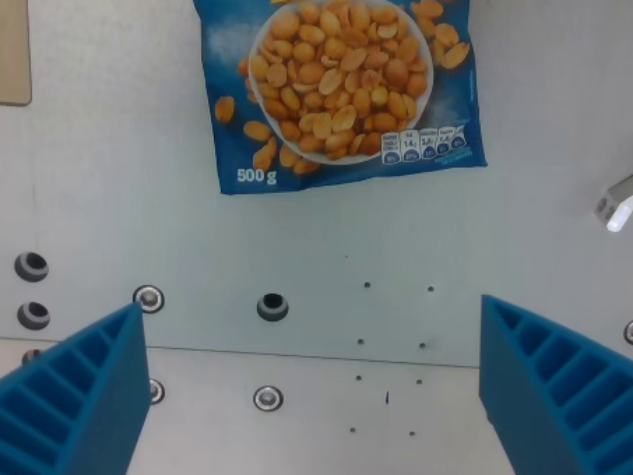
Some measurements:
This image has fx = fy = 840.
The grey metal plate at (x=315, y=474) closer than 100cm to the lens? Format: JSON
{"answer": true}

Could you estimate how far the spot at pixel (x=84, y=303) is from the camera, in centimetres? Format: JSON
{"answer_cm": 47.5}

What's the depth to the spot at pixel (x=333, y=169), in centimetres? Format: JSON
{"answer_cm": 42.4}

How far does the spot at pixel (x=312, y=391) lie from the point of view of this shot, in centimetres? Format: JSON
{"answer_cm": 50.0}

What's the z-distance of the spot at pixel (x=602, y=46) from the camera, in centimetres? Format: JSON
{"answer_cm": 43.0}

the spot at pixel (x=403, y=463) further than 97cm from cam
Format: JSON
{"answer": false}

